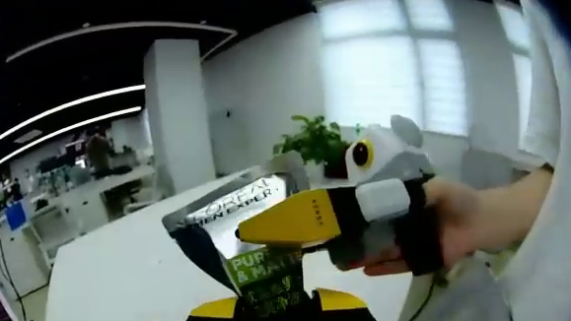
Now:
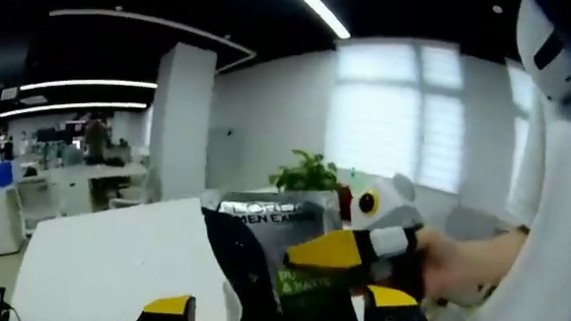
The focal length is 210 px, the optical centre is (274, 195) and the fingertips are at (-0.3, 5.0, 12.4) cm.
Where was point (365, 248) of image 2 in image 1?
[349, 212]
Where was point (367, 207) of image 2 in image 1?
[361, 159]
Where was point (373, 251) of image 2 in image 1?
[361, 215]
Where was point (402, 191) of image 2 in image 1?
[402, 135]
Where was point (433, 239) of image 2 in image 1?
[446, 191]
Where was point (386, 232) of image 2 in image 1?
[377, 188]
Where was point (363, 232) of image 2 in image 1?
[345, 190]
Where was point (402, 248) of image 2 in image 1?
[403, 207]
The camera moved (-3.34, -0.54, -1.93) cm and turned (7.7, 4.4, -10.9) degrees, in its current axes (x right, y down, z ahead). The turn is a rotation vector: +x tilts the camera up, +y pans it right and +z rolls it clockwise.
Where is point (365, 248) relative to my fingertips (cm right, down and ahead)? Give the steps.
Match in image 1: (349, 212)
Lens distortion: too large to triangulate
Depth ≈ 13.4 cm
Right of the camera ≈ 6.4 cm
Down from the camera ≈ 3.7 cm
Offset = (right, down, depth) − fingertips = (6.4, 3.7, 13.4) − (-0.3, 5.0, 12.4) = (6.7, -1.3, 1.0) cm
Would closing now pinch that exact spot? no
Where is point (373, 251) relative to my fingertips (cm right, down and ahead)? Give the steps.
Match in image 1: (361, 215)
Lens distortion: too large to triangulate
Depth ≈ 13.4 cm
Right of the camera ≈ 7.1 cm
Down from the camera ≈ 4.0 cm
Offset = (right, down, depth) − fingertips = (7.1, 4.0, 13.4) − (-0.3, 5.0, 12.4) = (7.4, -1.0, 1.0) cm
Would closing now pinch that exact spot? no
